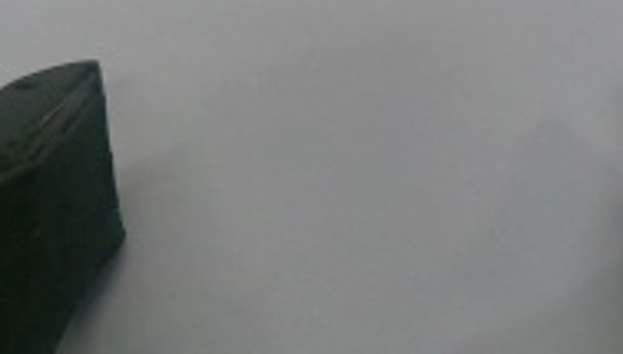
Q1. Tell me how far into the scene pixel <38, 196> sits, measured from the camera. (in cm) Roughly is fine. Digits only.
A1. 7

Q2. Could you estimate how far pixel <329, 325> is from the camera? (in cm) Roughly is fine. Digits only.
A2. 10

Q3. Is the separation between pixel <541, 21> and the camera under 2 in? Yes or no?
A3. no

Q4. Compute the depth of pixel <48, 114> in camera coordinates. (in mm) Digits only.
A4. 77

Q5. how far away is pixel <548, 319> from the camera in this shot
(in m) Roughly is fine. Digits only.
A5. 0.10

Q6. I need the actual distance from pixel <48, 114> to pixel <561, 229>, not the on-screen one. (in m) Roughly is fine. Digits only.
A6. 0.07

